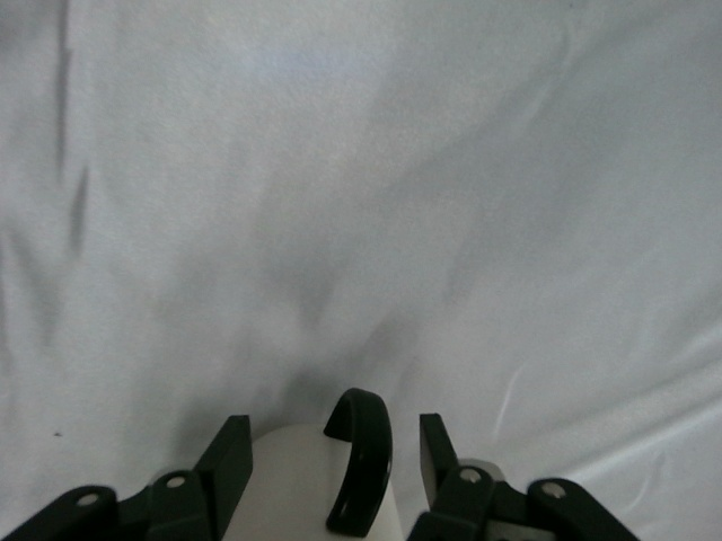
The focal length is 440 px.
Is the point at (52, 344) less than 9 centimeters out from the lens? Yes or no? no
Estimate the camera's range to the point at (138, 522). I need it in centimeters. 10.3 centimeters
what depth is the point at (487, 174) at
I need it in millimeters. 198 millimeters
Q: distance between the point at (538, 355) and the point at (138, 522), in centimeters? 19.0 centimeters
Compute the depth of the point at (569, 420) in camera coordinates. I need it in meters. 0.238 meters
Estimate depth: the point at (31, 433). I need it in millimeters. 212 millimeters
